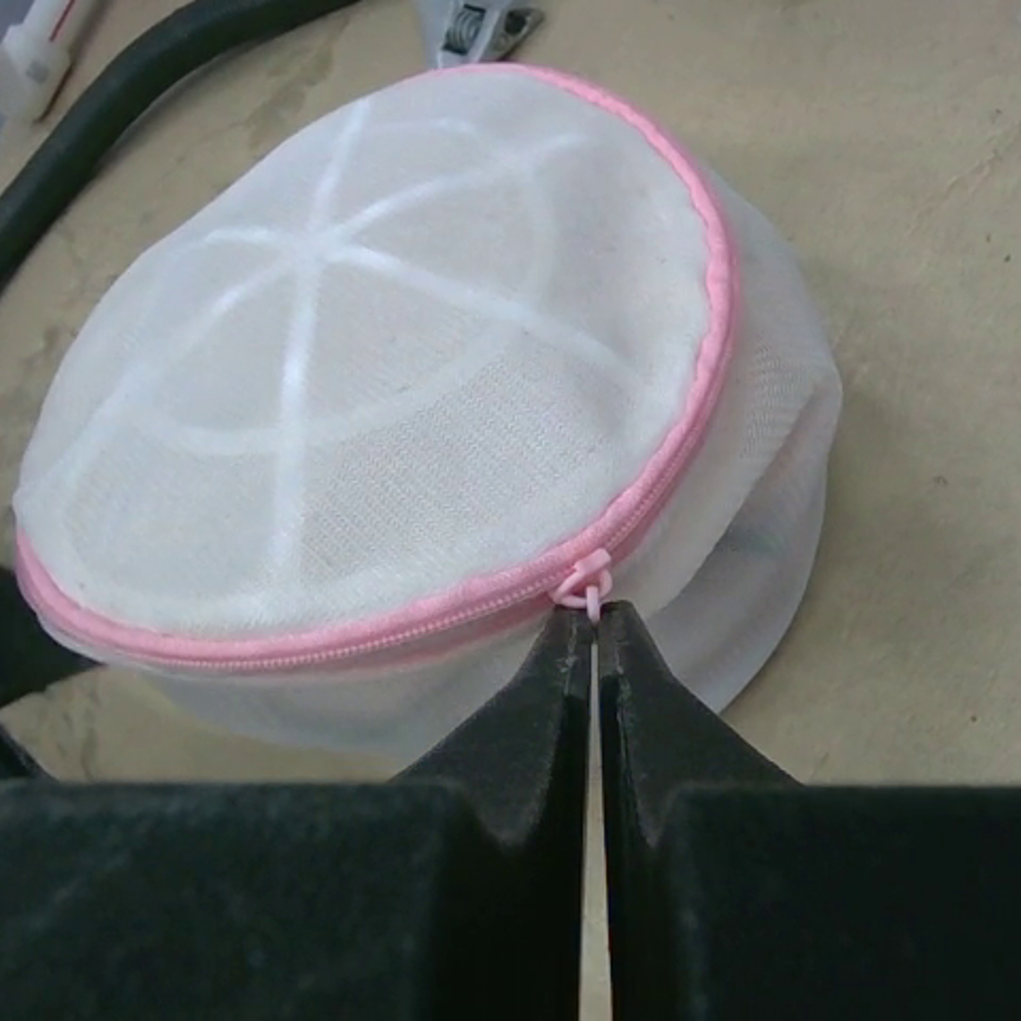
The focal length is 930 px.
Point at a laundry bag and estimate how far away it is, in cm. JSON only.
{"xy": [439, 405], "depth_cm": 15.2}
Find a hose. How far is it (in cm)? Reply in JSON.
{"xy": [183, 47], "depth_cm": 44.2}
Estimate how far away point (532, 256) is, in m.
0.162
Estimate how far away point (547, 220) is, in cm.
16.5
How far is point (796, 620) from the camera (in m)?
0.240
